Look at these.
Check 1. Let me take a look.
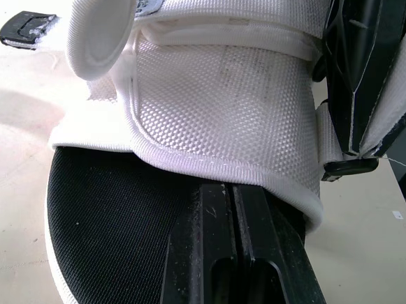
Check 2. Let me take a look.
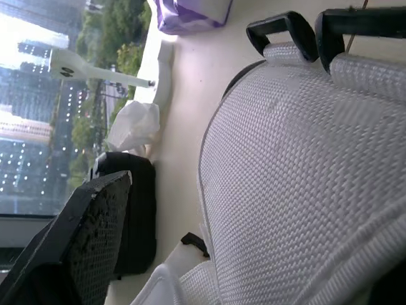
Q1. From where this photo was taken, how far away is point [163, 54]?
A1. 39.3 centimetres

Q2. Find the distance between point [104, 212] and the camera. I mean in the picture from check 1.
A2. 8.9 centimetres

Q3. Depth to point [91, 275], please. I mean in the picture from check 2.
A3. 6.3 centimetres

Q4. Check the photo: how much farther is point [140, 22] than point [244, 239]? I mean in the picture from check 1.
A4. 2.9 centimetres

